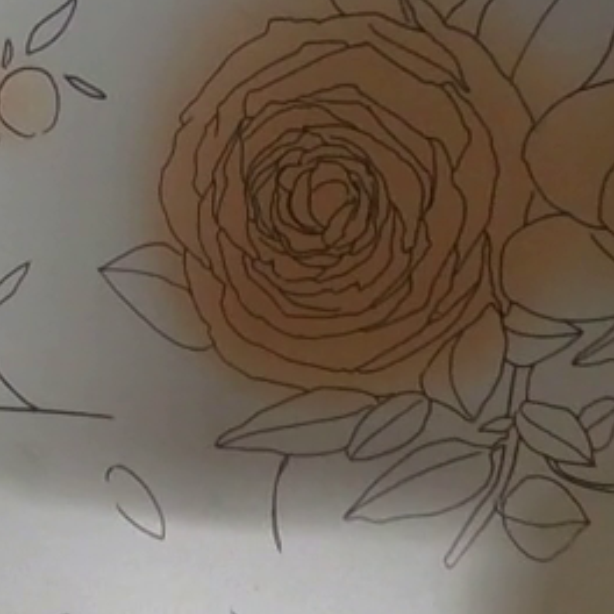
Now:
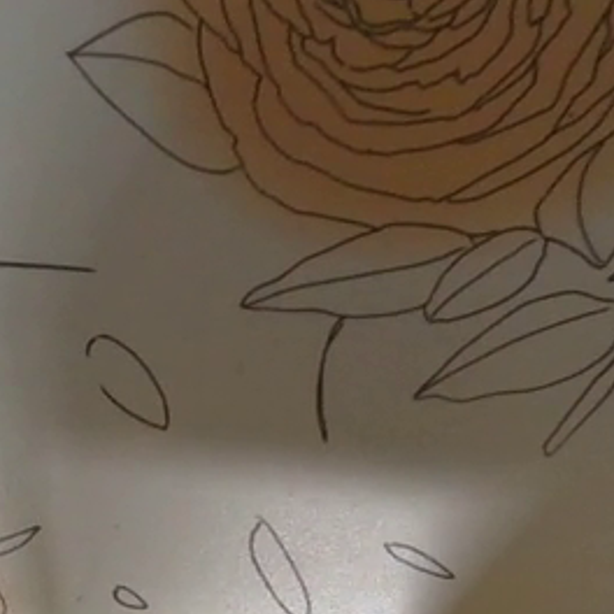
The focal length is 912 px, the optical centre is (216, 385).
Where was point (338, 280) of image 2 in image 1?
[283, 427]
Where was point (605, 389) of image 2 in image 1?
[486, 515]
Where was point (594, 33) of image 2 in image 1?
[448, 258]
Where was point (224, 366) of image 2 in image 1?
[204, 490]
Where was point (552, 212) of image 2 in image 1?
[432, 380]
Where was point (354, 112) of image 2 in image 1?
[289, 309]
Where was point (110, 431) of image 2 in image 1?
[122, 539]
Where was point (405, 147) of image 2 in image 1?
[325, 334]
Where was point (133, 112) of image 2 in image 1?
[141, 308]
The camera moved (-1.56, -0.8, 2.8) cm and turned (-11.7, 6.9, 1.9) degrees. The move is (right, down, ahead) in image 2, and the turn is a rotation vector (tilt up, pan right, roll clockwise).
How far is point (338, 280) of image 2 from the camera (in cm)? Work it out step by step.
Same point in image 1: (283, 427)
Lens distortion: small
Without the rotation = (283, 427) rotated by (11.7, -6.9, -1.9) degrees = (171, 239)
Shift in x = 171 - 338 = -167 px
Pixels from centre = 171 - 216 = -45 px
Depth = (focal length * move right - pixels from centre * move ahead) / shift = (912 * (-1.56) - (-45) * 2.8) / (-167) = (-1422.72 - (-126)) / (-167) = -1296.72 / (-167) = 7.8 cm
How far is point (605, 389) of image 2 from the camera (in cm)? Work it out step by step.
Same point in image 1: (486, 515)
Lens distortion: small
Without the rotation = (486, 515) rotated by (11.7, -6.9, -1.9) degrees = (369, 320)
Shift in x = 369 - 605 = -236 px
Pixels from centre = 369 - 216 = 153 px
Depth = (focal length * move right - pixels from centre * move ahead) / shift = (912 * (-1.56) - 153 * 2.8) / (-236) = (-1422.72 - 428.4) / (-236) = -1851.12 / (-236) = 7.8 cm
